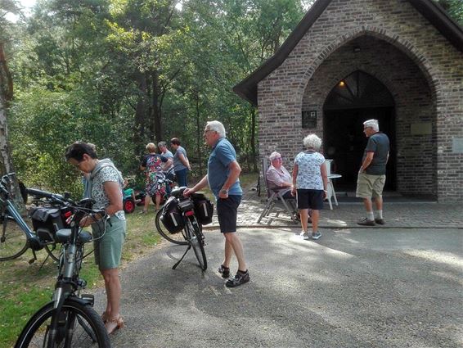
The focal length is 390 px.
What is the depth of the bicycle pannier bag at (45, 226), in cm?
284.8
